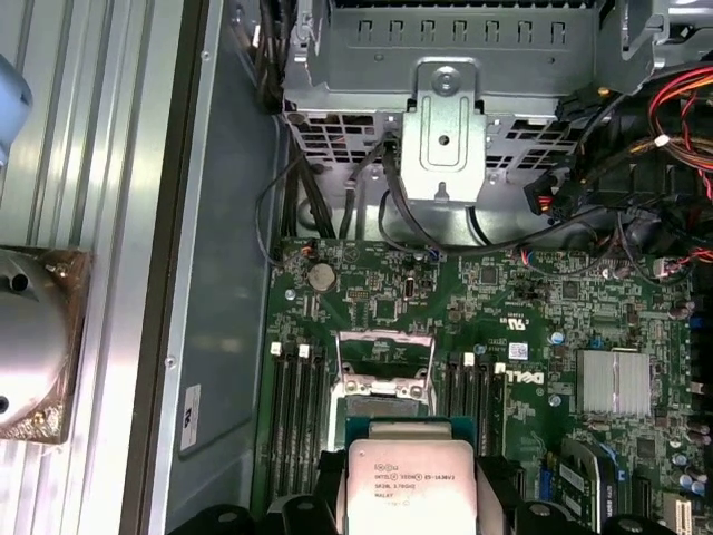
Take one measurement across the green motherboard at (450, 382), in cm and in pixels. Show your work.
Real size ≈ 30.2 cm
Edges: (261, 374), (689, 394)
Size in pixels = √((689 − 261)² + (394 − 374)²) = 428 px
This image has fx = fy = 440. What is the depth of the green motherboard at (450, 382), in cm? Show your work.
Distance = focal length × real size / size in pixels = 440 × 30.2 / 428 = 31.0 cm
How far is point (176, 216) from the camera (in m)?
0.189
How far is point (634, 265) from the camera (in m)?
0.309
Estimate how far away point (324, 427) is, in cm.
31.9
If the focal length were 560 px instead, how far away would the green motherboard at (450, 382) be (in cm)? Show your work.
Distance = focal length × real size / size in pixels = 560 × 30.2 / 428 = 39.5 cm
